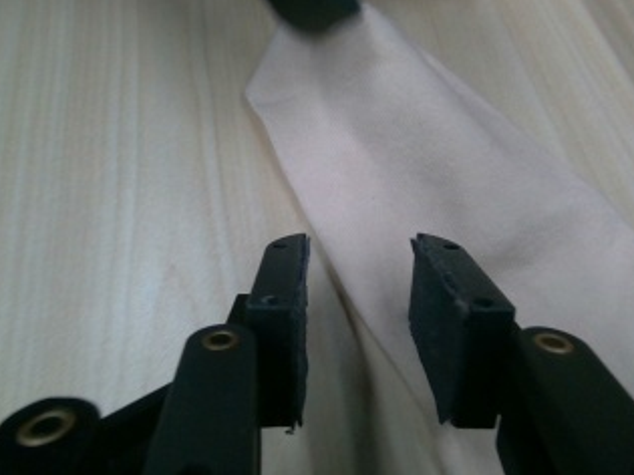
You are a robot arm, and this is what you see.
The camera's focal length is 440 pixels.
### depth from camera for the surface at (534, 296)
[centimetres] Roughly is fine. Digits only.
11

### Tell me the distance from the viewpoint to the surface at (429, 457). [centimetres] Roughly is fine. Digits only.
10

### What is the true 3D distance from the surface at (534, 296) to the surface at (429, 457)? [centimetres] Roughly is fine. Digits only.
5

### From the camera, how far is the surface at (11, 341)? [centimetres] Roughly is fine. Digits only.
11

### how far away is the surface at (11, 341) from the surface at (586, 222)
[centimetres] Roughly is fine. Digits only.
16

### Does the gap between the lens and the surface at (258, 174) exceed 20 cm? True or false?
false

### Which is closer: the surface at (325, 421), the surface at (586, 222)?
surface at (325, 421)

